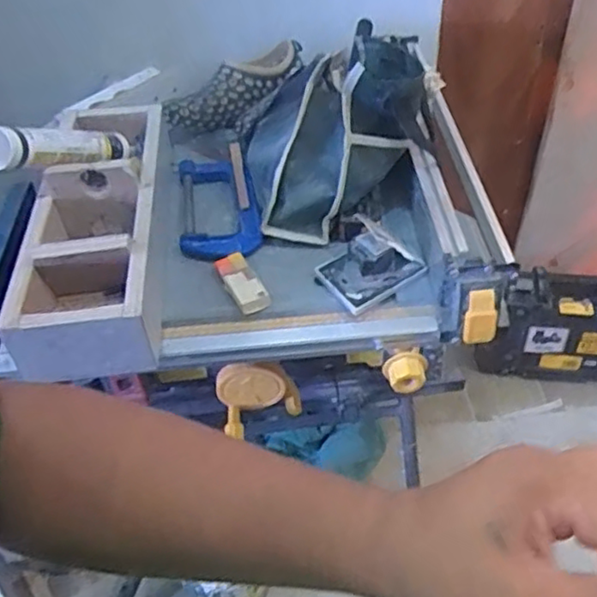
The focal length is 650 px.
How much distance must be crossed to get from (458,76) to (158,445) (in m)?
1.161

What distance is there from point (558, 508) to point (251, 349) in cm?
54.6

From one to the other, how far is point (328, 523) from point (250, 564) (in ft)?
0.186

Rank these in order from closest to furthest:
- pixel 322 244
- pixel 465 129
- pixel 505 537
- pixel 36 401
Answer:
1. pixel 505 537
2. pixel 36 401
3. pixel 322 244
4. pixel 465 129

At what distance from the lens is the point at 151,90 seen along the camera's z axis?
3.542ft

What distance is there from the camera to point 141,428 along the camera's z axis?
0.348 m

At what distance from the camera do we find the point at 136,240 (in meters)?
0.750

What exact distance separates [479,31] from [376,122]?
569 mm

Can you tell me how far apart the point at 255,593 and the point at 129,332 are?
2.747ft

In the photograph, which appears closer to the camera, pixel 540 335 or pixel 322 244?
pixel 322 244

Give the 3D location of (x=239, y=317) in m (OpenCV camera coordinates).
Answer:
(-0.069, 0.022, 0.796)

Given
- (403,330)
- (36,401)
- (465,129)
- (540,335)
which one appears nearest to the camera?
(36,401)

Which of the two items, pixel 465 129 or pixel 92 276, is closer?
pixel 92 276

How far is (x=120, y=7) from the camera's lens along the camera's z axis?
1282 millimetres

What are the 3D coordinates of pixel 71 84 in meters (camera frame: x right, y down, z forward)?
(-0.499, -0.476, 1.454)

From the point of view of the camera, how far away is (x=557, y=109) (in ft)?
4.245

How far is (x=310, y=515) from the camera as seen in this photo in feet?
0.990

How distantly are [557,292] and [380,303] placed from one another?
0.868 meters

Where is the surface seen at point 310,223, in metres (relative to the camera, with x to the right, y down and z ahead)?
(0.016, -0.099, 0.840)

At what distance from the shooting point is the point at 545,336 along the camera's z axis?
154.6 cm

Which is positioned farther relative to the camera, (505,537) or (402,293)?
(402,293)

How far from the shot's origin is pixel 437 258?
0.795 meters

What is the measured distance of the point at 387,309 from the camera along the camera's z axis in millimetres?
790
